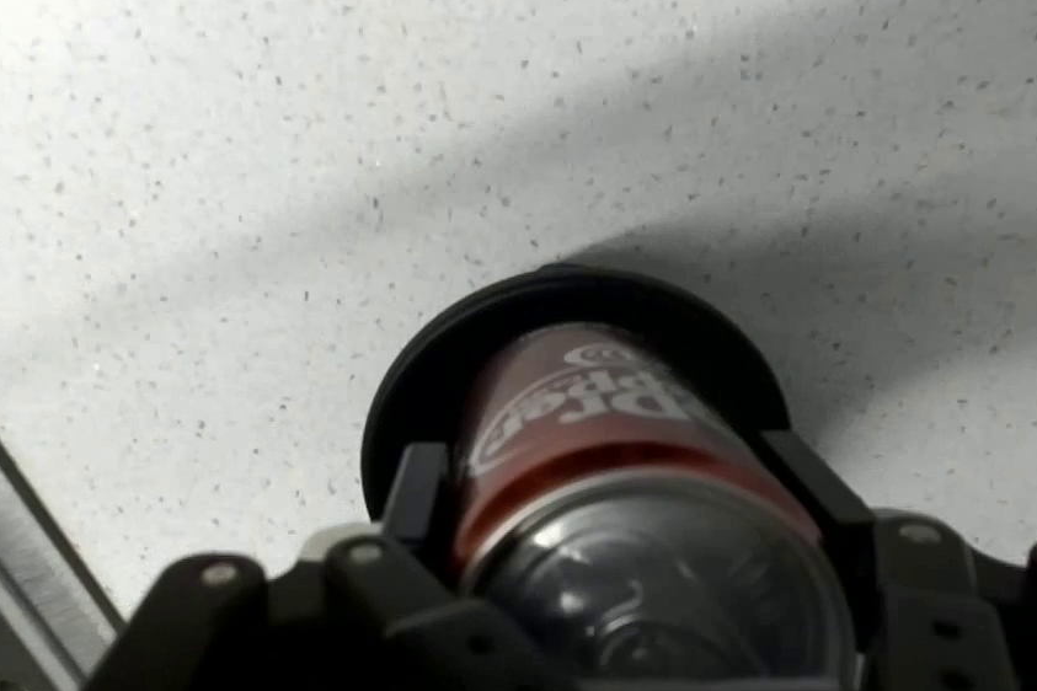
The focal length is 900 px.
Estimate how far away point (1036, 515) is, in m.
0.318
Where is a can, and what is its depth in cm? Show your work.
Pixel: (636, 539)
Edges: (460, 494), (800, 506)
Size in the image = √((800 − 460)² + (506 − 494)²) = 340 px
True size ≈ 4.7 cm
Depth = focal length × true size / size in the image = 900 × 4.7 / 340 = 12.4 cm
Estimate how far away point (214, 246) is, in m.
0.291
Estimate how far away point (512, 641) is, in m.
0.097
